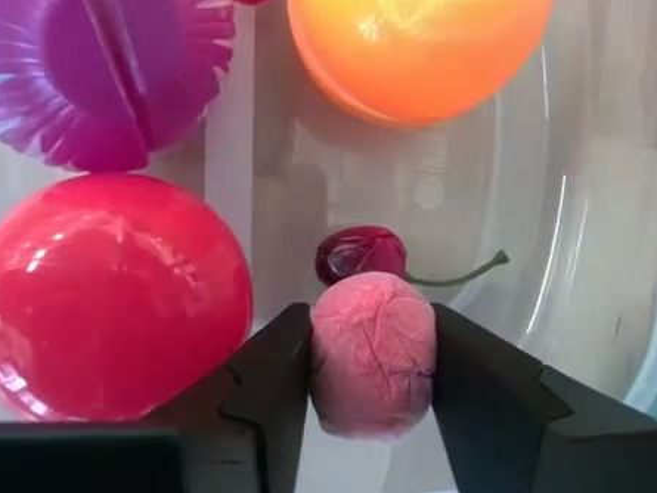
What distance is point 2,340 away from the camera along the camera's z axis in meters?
0.084

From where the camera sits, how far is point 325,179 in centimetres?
12.8

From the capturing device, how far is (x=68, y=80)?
8.0 cm

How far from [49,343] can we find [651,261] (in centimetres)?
16.1

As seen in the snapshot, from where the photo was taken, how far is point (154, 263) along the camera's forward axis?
8.4 cm

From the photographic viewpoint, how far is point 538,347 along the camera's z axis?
14.2 centimetres

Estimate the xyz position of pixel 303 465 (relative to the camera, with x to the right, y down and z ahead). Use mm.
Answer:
(-7, 62, 135)

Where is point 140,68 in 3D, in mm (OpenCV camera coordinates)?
(-33, -31, 83)

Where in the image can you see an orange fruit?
[418,34]

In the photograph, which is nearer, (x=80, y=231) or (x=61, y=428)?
(x=61, y=428)

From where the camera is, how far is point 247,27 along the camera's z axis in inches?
4.61

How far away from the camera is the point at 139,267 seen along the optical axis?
0.084 metres

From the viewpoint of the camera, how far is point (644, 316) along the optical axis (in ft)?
0.478

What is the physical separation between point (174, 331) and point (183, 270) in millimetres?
11

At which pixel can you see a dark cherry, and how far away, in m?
(358,251), 0.114 m

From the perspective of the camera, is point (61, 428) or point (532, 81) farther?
point (532, 81)

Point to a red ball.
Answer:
(108,294)

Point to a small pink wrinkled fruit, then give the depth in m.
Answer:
(369, 362), 0.087 m

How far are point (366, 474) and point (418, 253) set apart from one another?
67 mm

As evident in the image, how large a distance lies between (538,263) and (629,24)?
2.86 inches

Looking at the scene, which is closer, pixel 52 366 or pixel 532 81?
pixel 52 366
